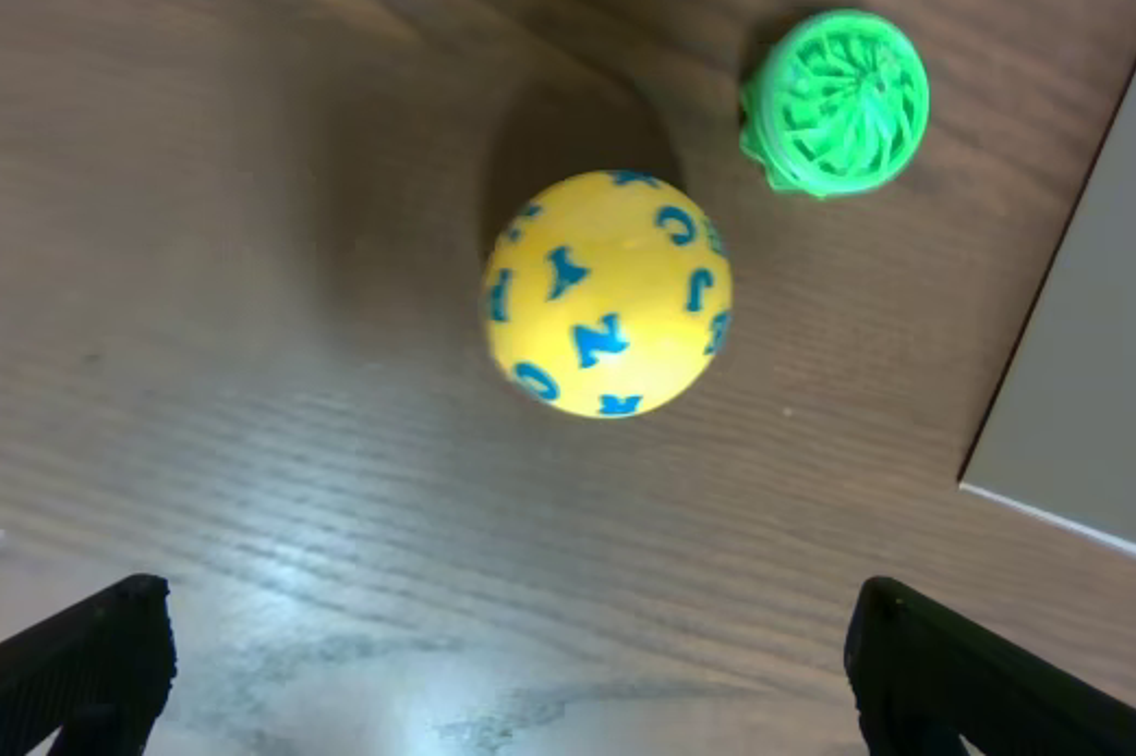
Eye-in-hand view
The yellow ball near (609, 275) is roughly 0.061 m across.
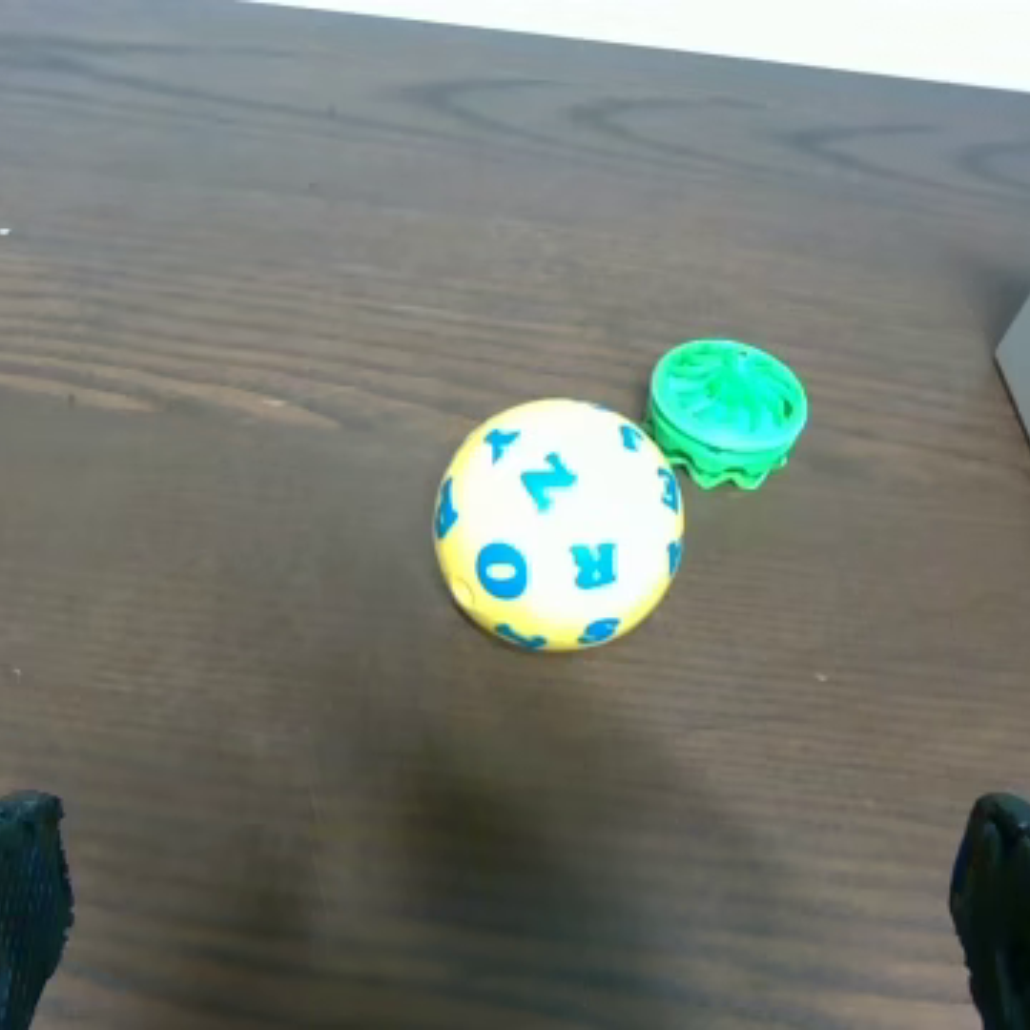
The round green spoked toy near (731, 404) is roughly 0.051 m across.
